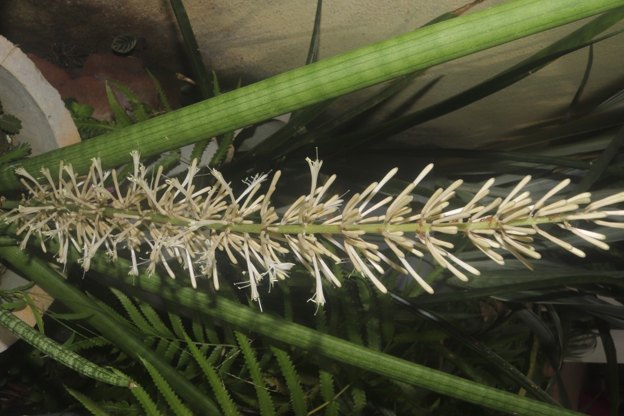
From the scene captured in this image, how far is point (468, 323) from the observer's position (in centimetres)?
138

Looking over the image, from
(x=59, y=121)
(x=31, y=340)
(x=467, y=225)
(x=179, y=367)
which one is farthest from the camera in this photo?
(x=179, y=367)

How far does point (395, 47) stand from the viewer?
0.37 m

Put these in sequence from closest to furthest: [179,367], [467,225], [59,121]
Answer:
[467,225] < [59,121] < [179,367]

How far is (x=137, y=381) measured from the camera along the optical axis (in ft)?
3.15

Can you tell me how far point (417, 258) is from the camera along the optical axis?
103cm

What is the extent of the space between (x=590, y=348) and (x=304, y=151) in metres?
1.38

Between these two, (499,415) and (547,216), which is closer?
(547,216)

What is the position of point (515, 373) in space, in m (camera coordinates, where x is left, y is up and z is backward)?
(-0.32, -0.26, -0.82)

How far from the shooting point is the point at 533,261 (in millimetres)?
1034

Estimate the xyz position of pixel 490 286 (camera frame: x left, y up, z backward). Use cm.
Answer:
(-32, -14, -93)

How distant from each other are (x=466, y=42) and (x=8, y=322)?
581mm

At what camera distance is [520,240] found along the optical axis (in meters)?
0.38

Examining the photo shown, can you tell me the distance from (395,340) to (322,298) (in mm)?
650

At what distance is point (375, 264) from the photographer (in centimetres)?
38

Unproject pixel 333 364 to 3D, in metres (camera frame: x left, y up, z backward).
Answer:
(-0.04, -0.30, -0.99)

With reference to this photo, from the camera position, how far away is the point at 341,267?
102 cm

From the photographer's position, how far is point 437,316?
0.87 m

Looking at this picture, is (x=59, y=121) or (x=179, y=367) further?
(x=179, y=367)

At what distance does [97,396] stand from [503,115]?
108 cm

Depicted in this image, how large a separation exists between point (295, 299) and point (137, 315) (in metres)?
0.32

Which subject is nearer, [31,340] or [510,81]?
[31,340]

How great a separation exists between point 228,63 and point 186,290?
0.64m
